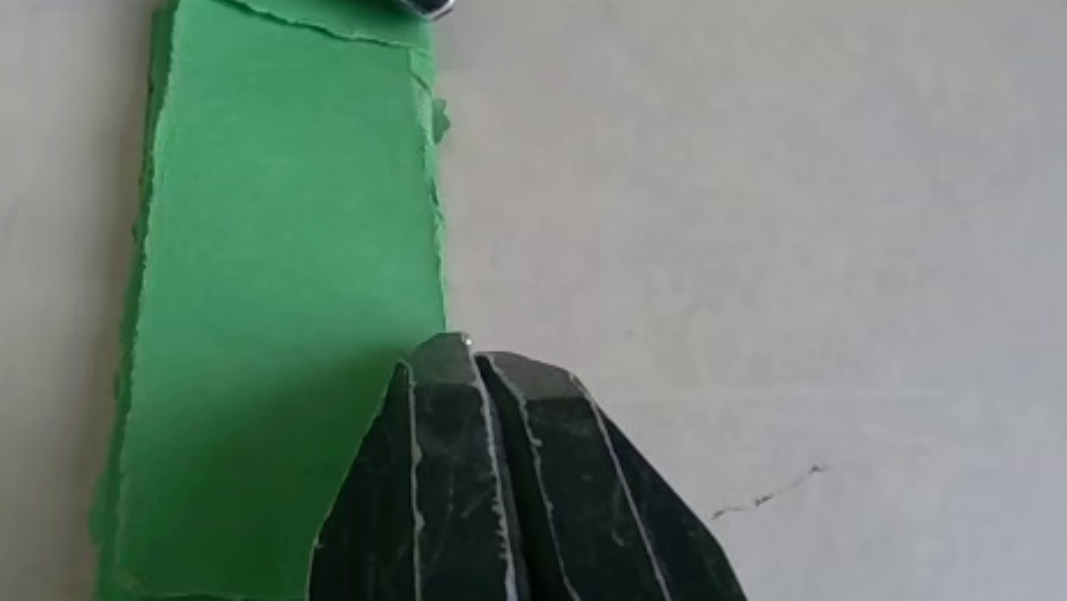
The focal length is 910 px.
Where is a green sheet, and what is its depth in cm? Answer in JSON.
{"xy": [285, 283], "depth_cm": 10.8}
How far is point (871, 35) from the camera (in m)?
0.19
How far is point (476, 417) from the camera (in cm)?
7.7
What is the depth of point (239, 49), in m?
0.12
